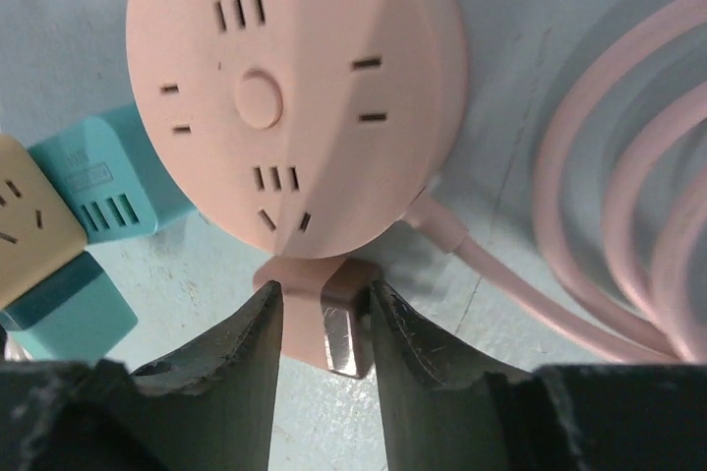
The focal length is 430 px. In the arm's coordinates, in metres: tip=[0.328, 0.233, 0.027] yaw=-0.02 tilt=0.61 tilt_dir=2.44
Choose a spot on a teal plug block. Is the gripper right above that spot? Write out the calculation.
Teal plug block: pixel (98, 161)
Going straight down, the gripper lands at: (325, 287)
Offset right in the image: about -0.091 m
Offset up in the image: about 0.036 m
Image right, in the arm's axes = (cos(yaw), sin(yaw)) = (cos(-0.02), sin(-0.02)) = (1.000, -0.020)
Image up, in the arm's axes = (-sin(yaw), cos(yaw)) = (0.020, 1.000)
Move = offset right * image right + offset up * image up = -0.091 * (1.000, -0.020) + 0.036 * (0.020, 1.000) = (-0.090, 0.038) m
New position = tip + move = (0.328, 0.233) + (-0.090, 0.038) = (0.238, 0.271) m
Length of the move = sqrt((-0.090)^2 + 0.038^2) = 0.098 m
Lined up (within 0.02 m)? 0.098 >= 0.02, so no
